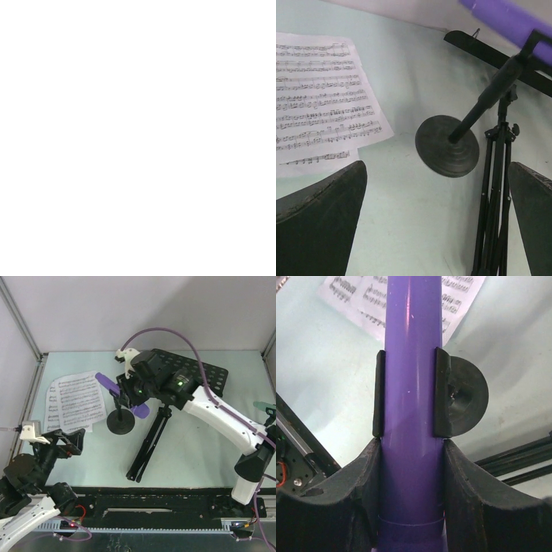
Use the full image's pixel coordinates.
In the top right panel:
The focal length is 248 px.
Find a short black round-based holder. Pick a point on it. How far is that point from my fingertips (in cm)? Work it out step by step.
Where the fingertips would meet: pixel (436, 168), depth ~ 14.9 cm
Short black round-based holder: pixel (446, 146), depth ~ 38.4 cm
Ahead = object depth - fingertip depth = 38.4 - 14.9 = 23.5 cm
Right of the fingertips ~ 1.4 cm
Down from the fingertips ~ -0.6 cm
Distance = sqrt(ahead**2 + right**2 + down**2) = sqrt(23.5**2 + 1.4**2 + (-0.6)**2) = 23.5 cm
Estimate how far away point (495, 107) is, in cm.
65.6
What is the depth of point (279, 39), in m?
0.497
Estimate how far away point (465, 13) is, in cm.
73.1
